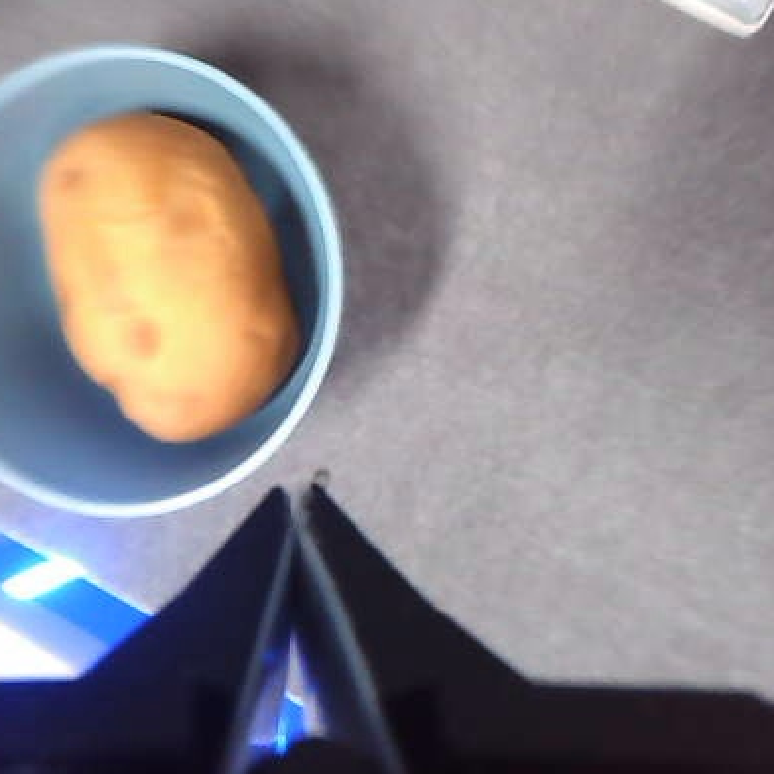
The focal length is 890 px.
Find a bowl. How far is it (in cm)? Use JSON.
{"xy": [0, 379], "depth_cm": 26.2}
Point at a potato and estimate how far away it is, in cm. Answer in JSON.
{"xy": [162, 251], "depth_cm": 23.1}
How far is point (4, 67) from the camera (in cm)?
30.0
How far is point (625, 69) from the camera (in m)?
0.257
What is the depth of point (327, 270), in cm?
22.7
